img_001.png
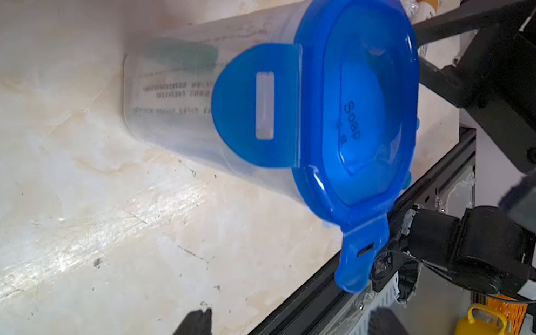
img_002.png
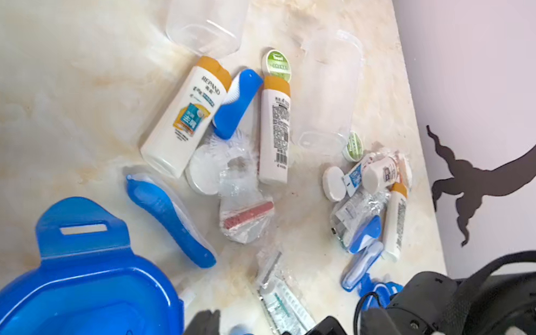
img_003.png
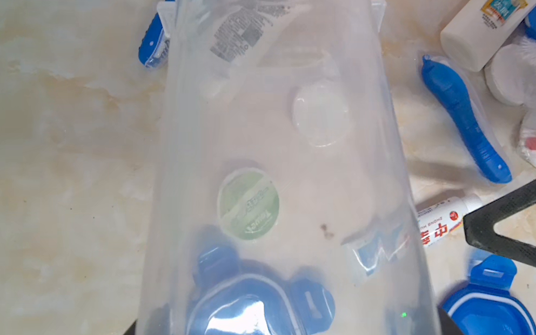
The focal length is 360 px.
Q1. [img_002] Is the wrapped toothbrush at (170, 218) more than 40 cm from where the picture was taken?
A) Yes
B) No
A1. B) No

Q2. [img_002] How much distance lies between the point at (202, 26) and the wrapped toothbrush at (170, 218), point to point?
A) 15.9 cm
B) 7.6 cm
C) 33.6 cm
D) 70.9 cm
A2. A) 15.9 cm

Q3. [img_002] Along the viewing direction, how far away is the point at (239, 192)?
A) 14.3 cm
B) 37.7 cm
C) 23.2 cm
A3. B) 37.7 cm

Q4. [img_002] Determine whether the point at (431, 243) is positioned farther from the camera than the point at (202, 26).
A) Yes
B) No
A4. A) Yes

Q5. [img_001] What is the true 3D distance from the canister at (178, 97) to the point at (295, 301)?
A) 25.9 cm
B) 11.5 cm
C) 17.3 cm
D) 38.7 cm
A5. A) 25.9 cm

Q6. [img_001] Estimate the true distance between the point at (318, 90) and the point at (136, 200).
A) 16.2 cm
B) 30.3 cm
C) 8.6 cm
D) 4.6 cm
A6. A) 16.2 cm

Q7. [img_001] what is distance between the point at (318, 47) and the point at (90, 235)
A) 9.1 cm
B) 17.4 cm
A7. B) 17.4 cm

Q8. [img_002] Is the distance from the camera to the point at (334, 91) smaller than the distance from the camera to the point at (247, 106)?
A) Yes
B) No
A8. B) No

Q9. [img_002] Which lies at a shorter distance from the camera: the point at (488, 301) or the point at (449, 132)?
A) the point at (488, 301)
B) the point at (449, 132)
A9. A) the point at (488, 301)

